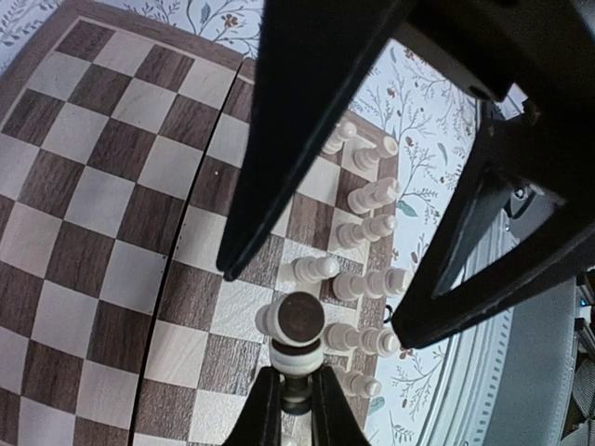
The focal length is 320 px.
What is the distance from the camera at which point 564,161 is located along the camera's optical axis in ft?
0.178

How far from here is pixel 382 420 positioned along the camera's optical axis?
0.699ft

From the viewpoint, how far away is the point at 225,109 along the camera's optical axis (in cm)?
18.2

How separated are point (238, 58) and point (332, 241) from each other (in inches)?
5.44

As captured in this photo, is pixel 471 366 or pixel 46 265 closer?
pixel 46 265

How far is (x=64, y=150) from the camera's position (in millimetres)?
133

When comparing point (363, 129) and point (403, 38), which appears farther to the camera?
point (363, 129)

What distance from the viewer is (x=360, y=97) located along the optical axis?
0.281m

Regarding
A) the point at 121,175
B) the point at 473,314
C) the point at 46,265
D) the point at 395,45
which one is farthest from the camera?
the point at 395,45

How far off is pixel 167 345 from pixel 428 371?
0.737 ft

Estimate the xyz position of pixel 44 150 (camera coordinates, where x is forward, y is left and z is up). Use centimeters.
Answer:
(12.7, 13.1, 3.5)

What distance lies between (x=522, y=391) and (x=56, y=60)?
1.986 ft

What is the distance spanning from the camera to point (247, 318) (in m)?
0.161

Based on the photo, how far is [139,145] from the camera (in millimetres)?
153

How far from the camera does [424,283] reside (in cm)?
8.7

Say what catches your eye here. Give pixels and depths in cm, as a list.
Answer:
- board (84, 186): 13.5 cm

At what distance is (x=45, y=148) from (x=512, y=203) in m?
0.512

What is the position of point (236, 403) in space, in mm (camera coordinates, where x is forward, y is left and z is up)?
(146, 31, -97)
